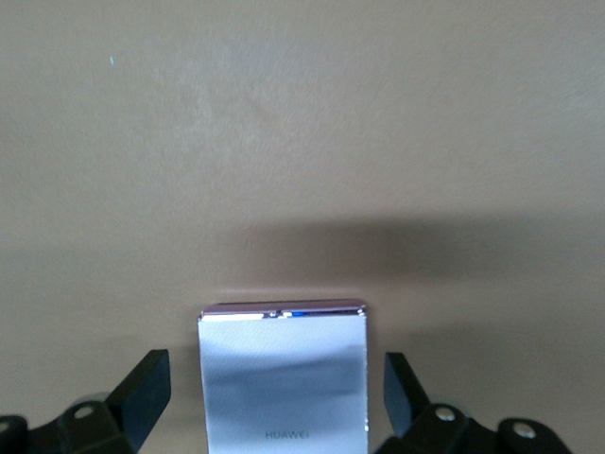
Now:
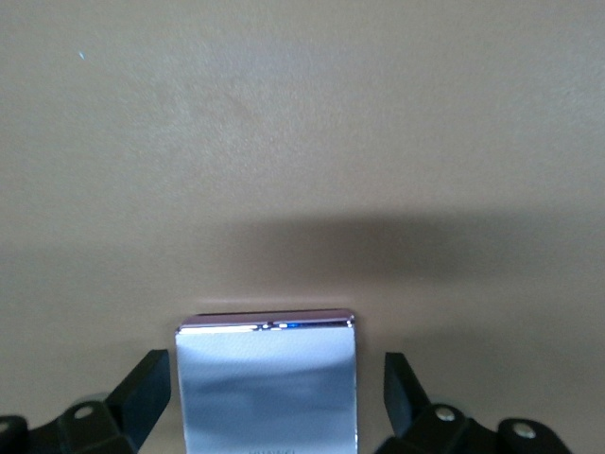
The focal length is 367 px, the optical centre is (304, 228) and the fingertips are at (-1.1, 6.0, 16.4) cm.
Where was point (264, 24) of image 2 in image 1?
[282, 30]
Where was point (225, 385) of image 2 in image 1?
[244, 369]
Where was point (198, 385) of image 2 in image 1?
[218, 369]
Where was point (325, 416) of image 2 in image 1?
[337, 401]
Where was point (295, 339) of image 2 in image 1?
[310, 326]
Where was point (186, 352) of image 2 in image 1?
[208, 338]
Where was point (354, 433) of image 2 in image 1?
[364, 419]
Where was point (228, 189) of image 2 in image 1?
[246, 186]
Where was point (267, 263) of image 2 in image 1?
[282, 255]
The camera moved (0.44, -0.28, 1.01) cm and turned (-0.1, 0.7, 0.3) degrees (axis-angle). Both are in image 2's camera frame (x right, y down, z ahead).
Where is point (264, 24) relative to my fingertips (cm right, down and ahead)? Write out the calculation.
In image 1: (282, 30)
Lens distortion: small
Corrected for the turn = (282, 30) rotated by (0.1, -0.7, -0.3) degrees = (276, 29)
Parallax in x = 276 - 264 = 12 px
Pixels from centre = 276 - 304 = -28 px
Depth = (focal length × move right - pixels from centre × move ahead) / parallax = (367 × 0.44 - (-28) × 1.01) / 12 = (161.48 - (-28.28)) / 12 = 189.76 / 12 = 15.8 cm
Right of the camera = (x - centre x) × depth / focal length = (264 - 304) × 15.8 / 367 = -1.7 cm
Down from the camera = (y - centre y) × depth / focal length = (24 - 228) × 15.8 / 367 = -8.8 cm
Offset = (right, down, depth) - fingertips = (-1.7, -8.8, 15.8) - (-1.1, 6.0, 16.4) = (-0.6, -14.8, -0.6) cm
Between the fingers? no
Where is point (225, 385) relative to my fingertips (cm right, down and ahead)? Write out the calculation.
In image 1: (244, 369)
Lens distortion: small
Corrected for the turn = (244, 369) rotated by (0.1, -0.7, -0.3) degrees = (240, 369)
Parallax in y = 369 - 385 = -16 px
Pixels from centre = 369 - 228 = 141 px
Depth = (focal length × move down - pixels from centre × move ahead) / parallax = (367 × (-0.28) - 141 × 1.01) / (-16) = (-102.76 - 142.41) / (-16) = -245.17 / (-16) = 15.3 cm
Right of the camera = (x - centre x) × depth / focal length = (225 - 304) × 15.3 / 367 = -3.3 cm
Down from the camera = (y - centre y) × depth / focal length = (385 - 228) × 15.3 / 367 = 6.5 cm
Offset = (right, down, depth) - fingertips = (-3.3, 6.5, 15.3) - (-1.1, 6.0, 16.4) = (-2.2, 0.5, -1.1) cm
Between the fingers? maybe
